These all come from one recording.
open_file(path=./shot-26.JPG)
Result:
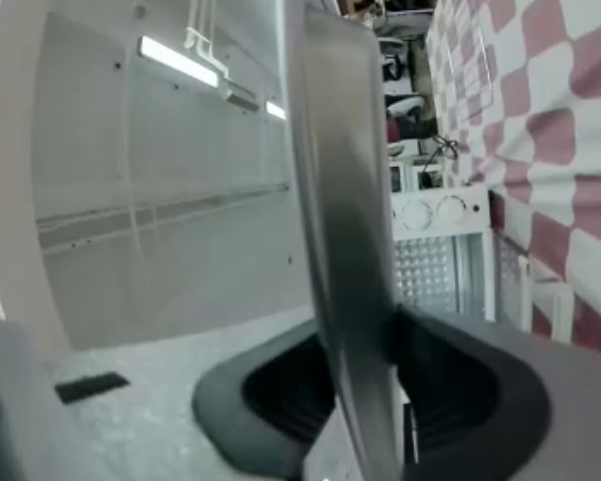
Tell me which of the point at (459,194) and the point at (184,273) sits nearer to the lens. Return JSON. {"answer": "point at (459,194)"}
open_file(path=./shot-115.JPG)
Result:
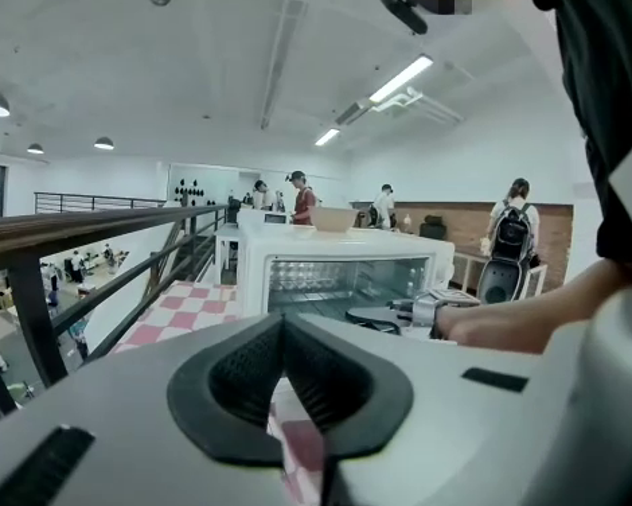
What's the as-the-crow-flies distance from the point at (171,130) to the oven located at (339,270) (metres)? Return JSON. {"answer_m": 6.11}
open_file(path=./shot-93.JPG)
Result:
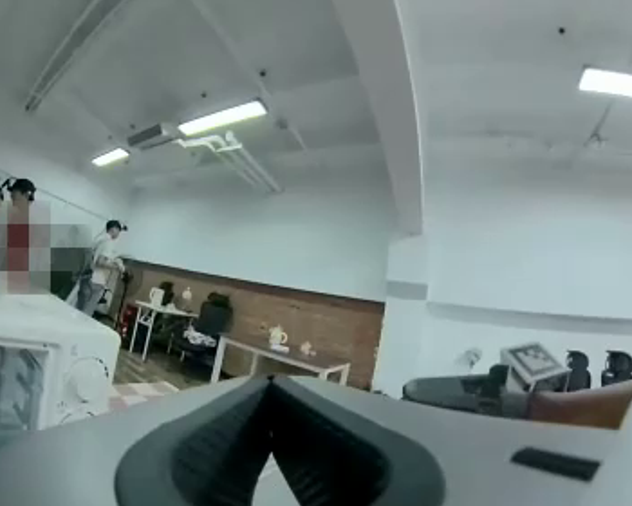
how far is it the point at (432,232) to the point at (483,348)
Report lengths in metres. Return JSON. {"answer_m": 1.34}
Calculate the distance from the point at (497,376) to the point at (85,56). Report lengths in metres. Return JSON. {"answer_m": 4.38}
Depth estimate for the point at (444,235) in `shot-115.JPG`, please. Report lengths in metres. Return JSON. {"answer_m": 3.42}
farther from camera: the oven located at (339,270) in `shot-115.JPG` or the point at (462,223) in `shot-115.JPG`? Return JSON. {"answer": "point at (462,223) in `shot-115.JPG`"}
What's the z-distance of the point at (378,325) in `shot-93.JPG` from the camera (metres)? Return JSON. {"answer_m": 3.04}
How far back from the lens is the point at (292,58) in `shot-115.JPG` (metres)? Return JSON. {"answer_m": 2.17}
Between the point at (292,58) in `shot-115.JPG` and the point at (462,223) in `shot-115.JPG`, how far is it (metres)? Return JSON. {"answer_m": 3.77}
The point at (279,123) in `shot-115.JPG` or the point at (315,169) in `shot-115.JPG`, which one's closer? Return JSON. {"answer": "point at (279,123) in `shot-115.JPG`"}
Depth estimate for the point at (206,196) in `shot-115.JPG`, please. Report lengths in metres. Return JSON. {"answer_m": 4.98}
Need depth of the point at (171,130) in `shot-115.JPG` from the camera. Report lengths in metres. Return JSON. {"answer_m": 3.97}
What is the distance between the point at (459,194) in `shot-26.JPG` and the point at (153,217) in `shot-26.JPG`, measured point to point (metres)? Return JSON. {"answer_m": 3.23}
